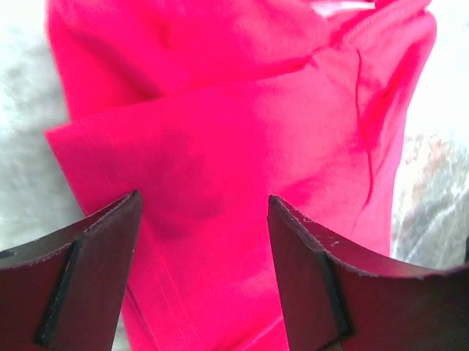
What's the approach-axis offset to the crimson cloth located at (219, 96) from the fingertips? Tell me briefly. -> Still 4.7 cm.
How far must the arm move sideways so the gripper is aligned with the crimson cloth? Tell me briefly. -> Maybe 0.7 cm right.
